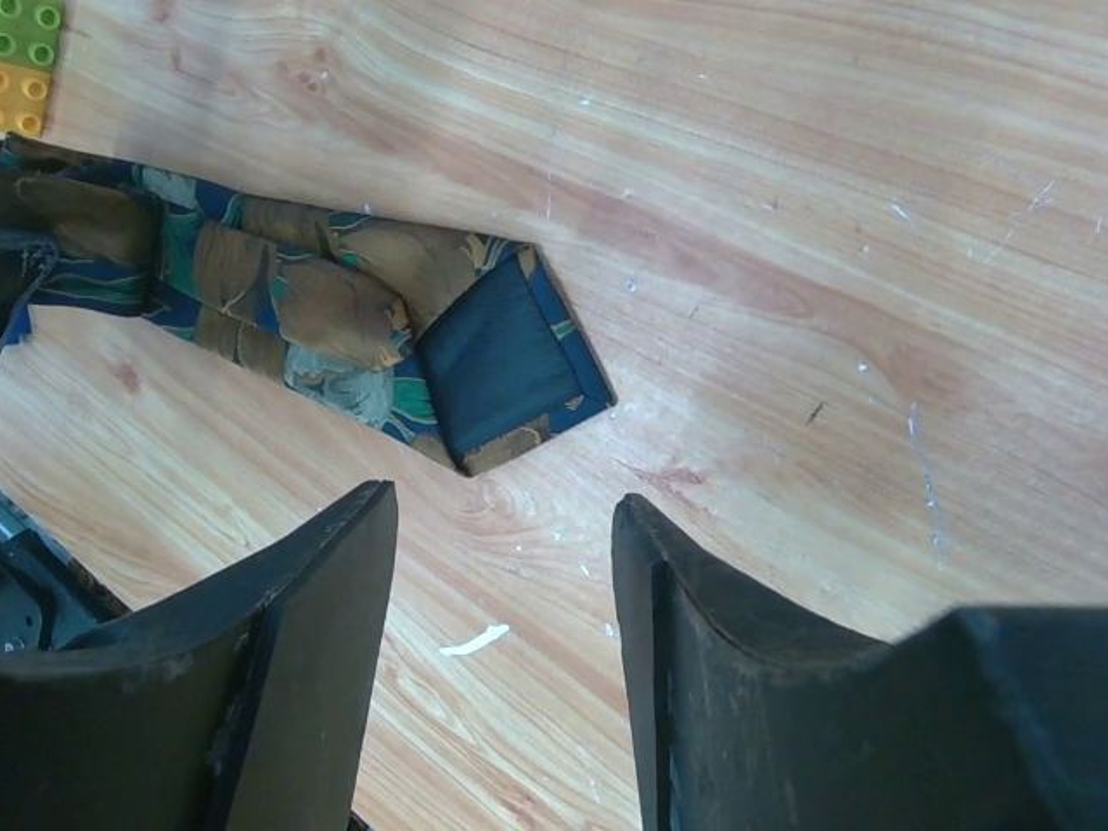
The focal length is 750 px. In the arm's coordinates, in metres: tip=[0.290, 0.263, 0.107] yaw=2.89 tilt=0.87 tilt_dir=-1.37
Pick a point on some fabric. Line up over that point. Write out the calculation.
Fabric: pixel (340, 298)
Going straight down, the gripper lands at: (649, 437)
Gap right in the picture ~ -0.105 m
Gap up in the picture ~ 0.044 m
Picture right, in the arm's axes = (cos(yaw), sin(yaw)) = (cos(2.89), sin(2.89)) = (-0.969, 0.249)
Picture up, in the arm's axes = (-sin(yaw), cos(yaw)) = (-0.249, -0.969)
Move = gap right * picture right + gap up * picture up = -0.105 * (-0.969, 0.249) + 0.044 * (-0.249, -0.969) = (0.091, -0.069) m
Target = tip + move = (0.290, 0.263) + (0.091, -0.069) = (0.381, 0.194) m
Length of the move = sqrt(0.091**2 + (-0.069)**2) = 0.114 m
Lined up to begin with (within 0.02 m)? 0.114 >= 0.02, so no
